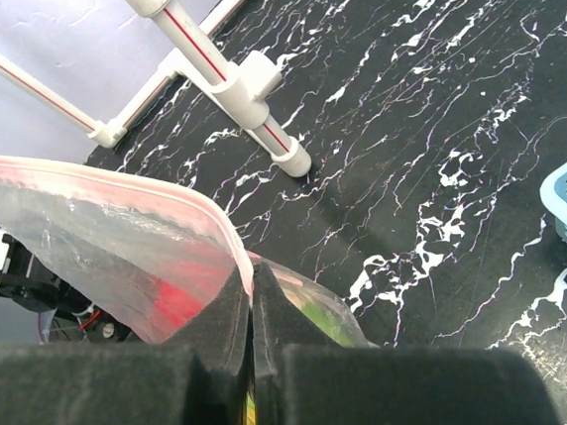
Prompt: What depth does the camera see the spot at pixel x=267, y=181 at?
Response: 54.3 cm

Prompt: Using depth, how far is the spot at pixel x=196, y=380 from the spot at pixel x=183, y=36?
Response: 33.4 cm

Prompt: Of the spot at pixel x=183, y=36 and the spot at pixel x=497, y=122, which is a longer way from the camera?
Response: the spot at pixel x=497, y=122

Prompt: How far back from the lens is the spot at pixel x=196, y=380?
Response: 4.0 cm

